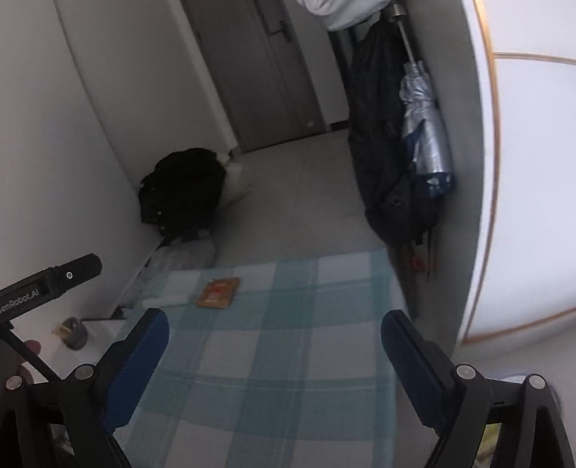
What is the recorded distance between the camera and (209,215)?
1271 mm

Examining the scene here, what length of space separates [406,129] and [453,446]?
0.44 m

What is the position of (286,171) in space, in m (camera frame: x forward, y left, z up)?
(1.908, 0.008, 0.426)

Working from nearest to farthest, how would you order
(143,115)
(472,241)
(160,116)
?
1. (472,241)
2. (143,115)
3. (160,116)

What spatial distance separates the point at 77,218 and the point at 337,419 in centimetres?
121.3

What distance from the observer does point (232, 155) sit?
2.62 m

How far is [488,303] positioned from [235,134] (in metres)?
2.55

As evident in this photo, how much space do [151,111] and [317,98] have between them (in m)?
1.40

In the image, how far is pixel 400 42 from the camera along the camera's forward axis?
1.239 ft

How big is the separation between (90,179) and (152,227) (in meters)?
0.45

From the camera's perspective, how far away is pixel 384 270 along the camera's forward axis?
0.37 metres

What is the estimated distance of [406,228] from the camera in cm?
53.8

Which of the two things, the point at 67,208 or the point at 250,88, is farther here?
the point at 250,88

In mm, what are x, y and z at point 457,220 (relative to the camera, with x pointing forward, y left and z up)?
(437, -300, 23)

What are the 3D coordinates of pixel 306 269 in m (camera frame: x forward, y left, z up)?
(0.419, -0.028, -0.053)

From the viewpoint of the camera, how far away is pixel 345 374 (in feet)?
0.88

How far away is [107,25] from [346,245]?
183.5 centimetres

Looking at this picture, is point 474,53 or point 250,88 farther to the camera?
point 250,88

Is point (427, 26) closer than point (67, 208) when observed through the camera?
Yes

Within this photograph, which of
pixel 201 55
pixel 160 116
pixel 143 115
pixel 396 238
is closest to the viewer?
pixel 396 238

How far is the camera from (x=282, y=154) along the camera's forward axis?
7.403ft

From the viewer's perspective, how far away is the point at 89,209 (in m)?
1.02

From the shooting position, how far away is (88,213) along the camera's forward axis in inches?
40.03
